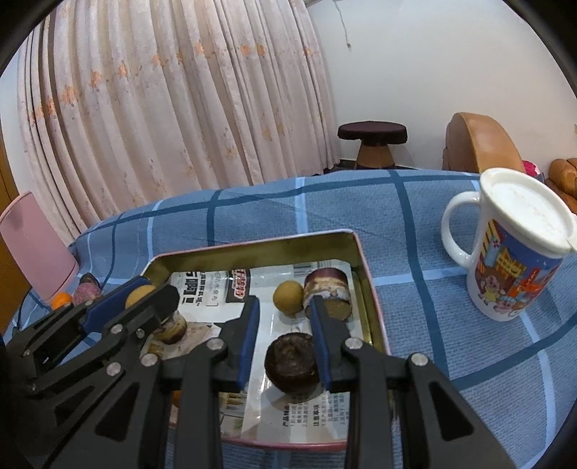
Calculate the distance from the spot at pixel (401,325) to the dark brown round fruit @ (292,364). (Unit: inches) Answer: 3
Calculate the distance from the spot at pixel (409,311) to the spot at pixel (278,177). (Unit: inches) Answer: 65
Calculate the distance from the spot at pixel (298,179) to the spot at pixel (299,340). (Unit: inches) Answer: 7
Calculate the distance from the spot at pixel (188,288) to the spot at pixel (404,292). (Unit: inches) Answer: 8
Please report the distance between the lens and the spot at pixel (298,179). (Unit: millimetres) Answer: 239
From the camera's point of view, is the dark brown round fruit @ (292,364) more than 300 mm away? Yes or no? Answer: no
